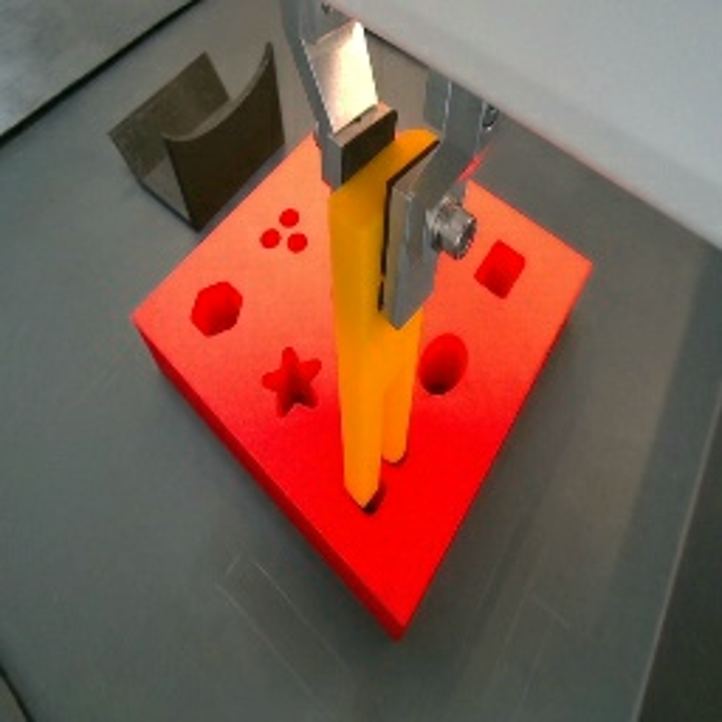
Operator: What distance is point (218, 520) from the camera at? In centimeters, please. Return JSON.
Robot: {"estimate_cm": 28.8}
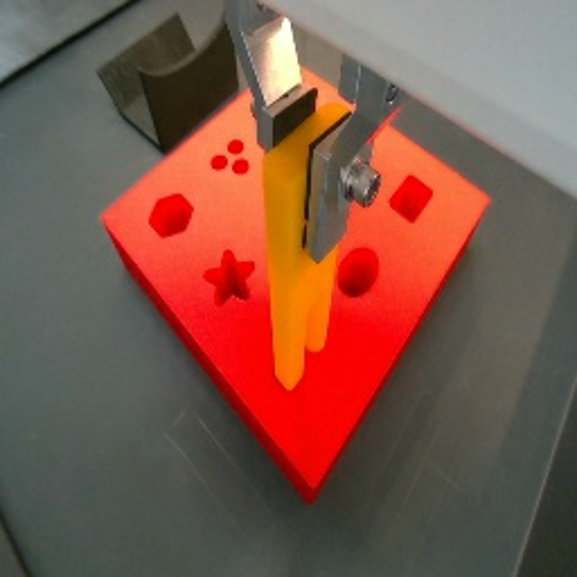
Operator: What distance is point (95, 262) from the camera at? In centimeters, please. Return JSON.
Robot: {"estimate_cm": 32.7}
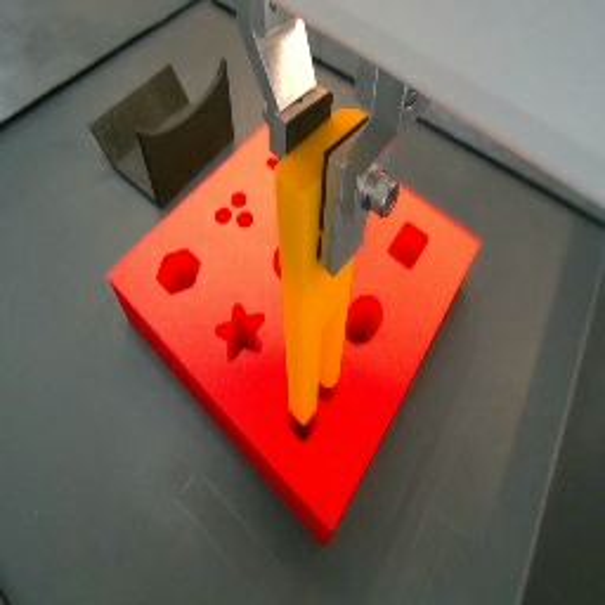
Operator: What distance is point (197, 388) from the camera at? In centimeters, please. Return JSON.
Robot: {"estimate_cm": 27.9}
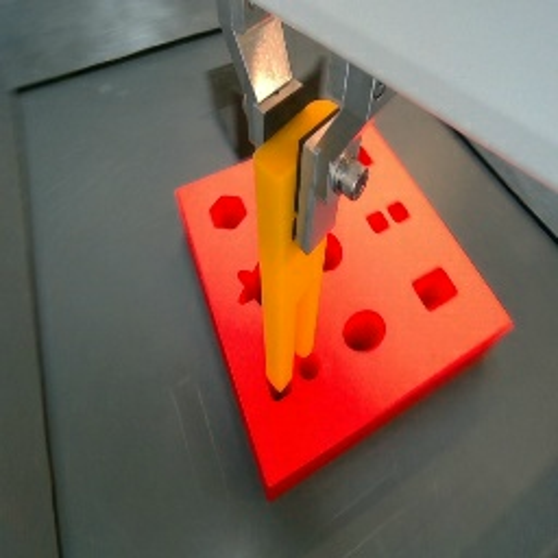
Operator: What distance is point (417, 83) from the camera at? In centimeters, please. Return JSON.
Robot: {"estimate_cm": 6.8}
